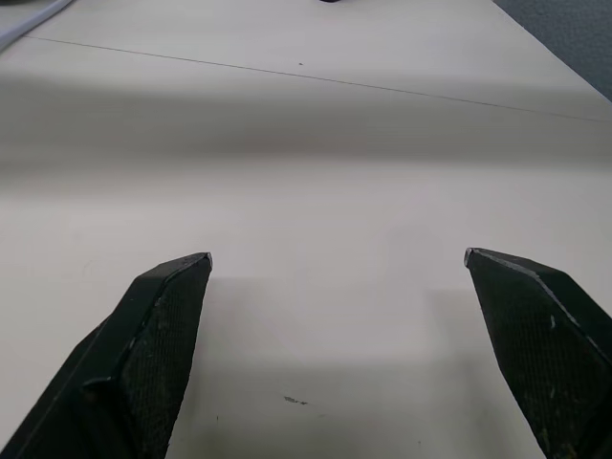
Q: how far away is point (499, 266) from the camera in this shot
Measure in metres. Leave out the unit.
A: 0.086
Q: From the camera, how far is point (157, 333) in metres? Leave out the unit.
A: 0.067
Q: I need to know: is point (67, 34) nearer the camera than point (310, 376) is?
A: No.
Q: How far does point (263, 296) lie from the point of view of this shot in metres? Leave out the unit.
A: 0.114
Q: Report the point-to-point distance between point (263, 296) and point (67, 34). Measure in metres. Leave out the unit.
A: 0.226
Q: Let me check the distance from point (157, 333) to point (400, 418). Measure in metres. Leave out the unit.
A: 0.068
